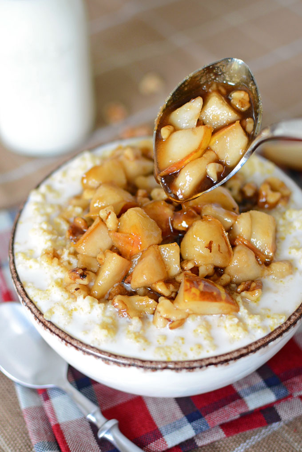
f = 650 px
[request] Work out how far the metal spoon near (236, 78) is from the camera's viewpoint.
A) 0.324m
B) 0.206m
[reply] A
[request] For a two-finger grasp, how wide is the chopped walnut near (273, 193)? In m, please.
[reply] 0.016m.
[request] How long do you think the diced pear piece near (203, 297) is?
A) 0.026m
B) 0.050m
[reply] A
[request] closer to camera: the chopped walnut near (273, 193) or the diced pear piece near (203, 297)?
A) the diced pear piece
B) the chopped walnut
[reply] A
